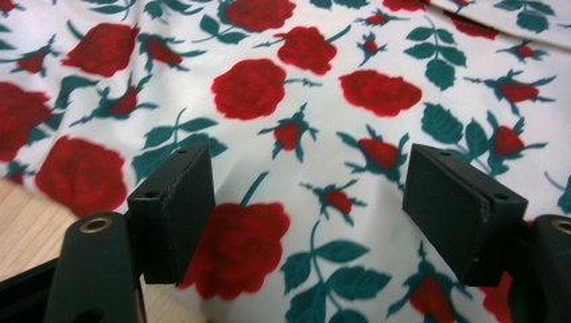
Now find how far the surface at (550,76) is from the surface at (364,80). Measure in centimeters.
8.5 centimeters
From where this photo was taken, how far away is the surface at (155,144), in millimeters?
116 millimeters
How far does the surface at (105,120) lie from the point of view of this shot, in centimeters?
12.1 centimeters
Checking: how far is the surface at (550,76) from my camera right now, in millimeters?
133 millimeters
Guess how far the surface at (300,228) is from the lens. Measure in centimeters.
10.3 centimeters
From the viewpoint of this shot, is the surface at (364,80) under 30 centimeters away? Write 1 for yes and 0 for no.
1
